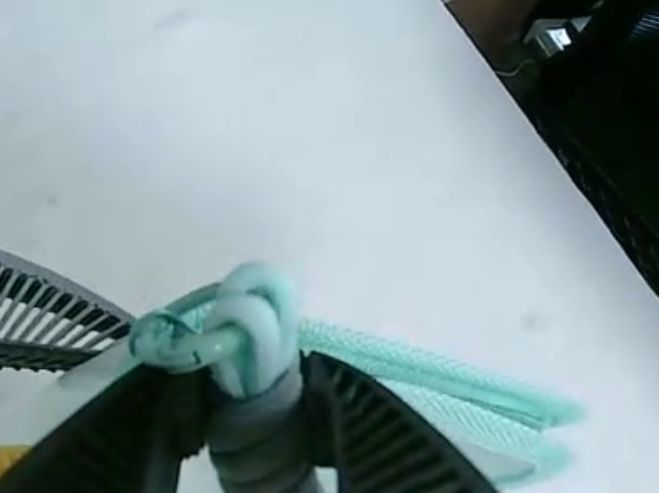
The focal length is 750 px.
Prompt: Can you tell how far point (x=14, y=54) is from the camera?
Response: It's about 0.387 m away.

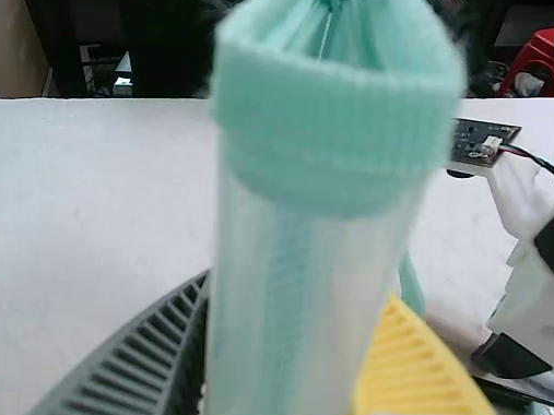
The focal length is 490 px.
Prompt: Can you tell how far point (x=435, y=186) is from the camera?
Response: It's about 0.401 m away.

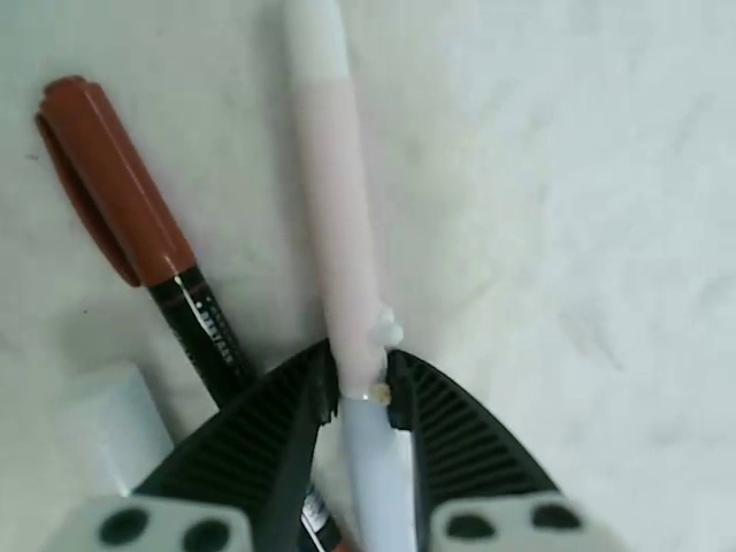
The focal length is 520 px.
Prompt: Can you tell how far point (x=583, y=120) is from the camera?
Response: It's about 0.115 m away.

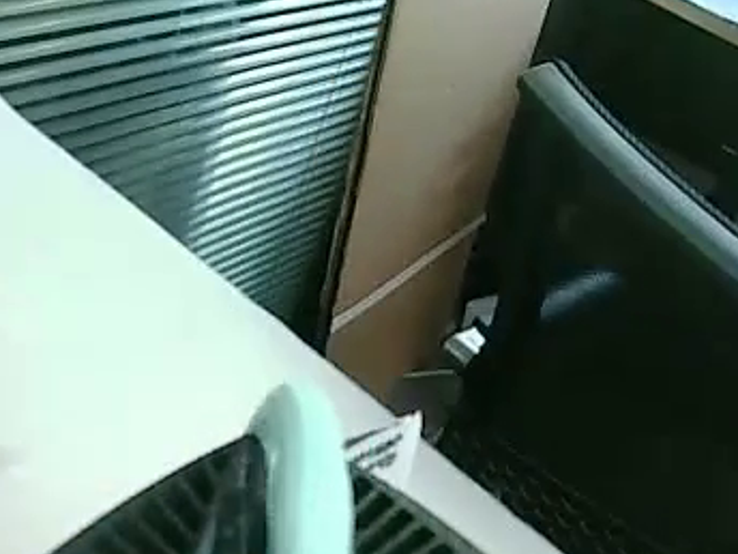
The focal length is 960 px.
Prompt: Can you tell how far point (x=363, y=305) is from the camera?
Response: It's about 1.322 m away.

